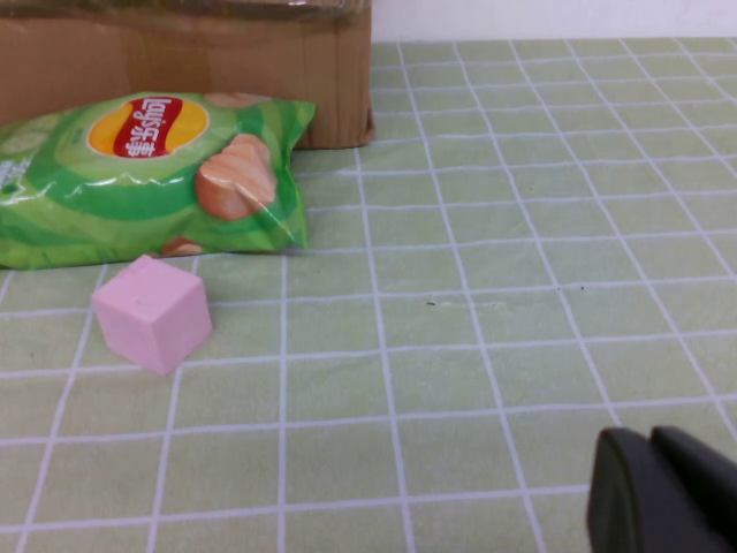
Give the depth of the pink cube at (x=153, y=315) relative to the camera.
A: 22.1 inches
B: 12.3 inches
Answer:
B
How far is the surface at (x=114, y=145) from me, looking through this camera?
A: 55.6 inches
B: 108.5 inches
C: 14.6 inches
D: 28.5 inches
Answer:
C
How far apart are the surface at (x=354, y=529) and the pink cube at (x=153, y=315) in real space, point to point?
A: 9.9 inches
B: 1.3 inches
C: 5.0 inches
D: 2.5 inches
Answer:
C
Need depth of the surface at (x=495, y=279) from the camera.
A: 54.0 inches
B: 15.2 inches
C: 8.1 inches
D: 28.7 inches
Answer:
B
between the surface at (x=354, y=529) and the surface at (x=711, y=205) which is further from camera
A: the surface at (x=711, y=205)
B: the surface at (x=354, y=529)
Answer:
A
From the surface at (x=711, y=205), how far is the surface at (x=199, y=336)?
A: 12.8 inches
B: 5.9 inches
Answer:
A
Which object lies further away from the lens, the surface at (x=78, y=84) or the surface at (x=151, y=312)?
A: the surface at (x=78, y=84)
B: the surface at (x=151, y=312)
Answer:
A
Could you estimate how far the surface at (x=199, y=336) is from the camera?
A: 13.5 inches
B: 9.2 inches
Answer:
A
